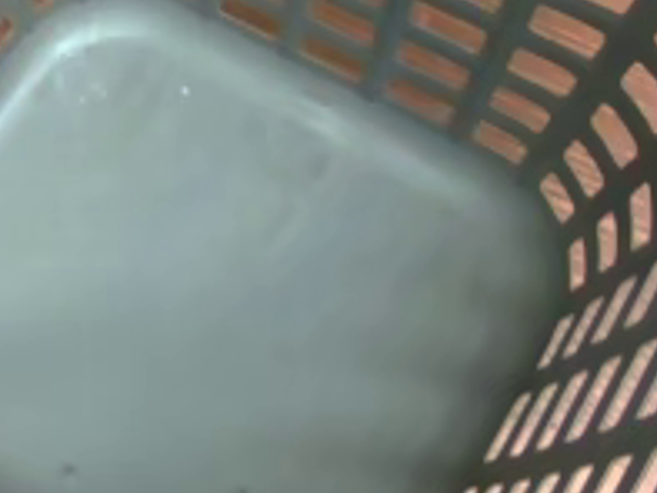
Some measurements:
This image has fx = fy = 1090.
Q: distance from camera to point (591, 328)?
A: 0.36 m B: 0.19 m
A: A
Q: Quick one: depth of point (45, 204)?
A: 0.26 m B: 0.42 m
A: B
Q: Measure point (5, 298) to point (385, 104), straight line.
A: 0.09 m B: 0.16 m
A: B
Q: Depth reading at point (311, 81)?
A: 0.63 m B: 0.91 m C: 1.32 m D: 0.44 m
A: D
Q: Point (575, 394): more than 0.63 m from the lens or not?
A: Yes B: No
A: B
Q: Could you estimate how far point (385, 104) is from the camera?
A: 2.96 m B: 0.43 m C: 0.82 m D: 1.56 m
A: B
